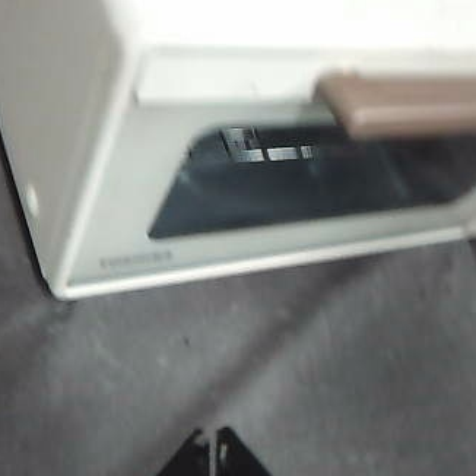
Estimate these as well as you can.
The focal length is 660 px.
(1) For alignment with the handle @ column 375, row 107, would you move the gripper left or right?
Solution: Right.
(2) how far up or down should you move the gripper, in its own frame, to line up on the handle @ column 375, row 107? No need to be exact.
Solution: 5 centimeters up.
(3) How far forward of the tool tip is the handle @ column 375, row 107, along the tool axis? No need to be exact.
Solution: 14 centimeters.
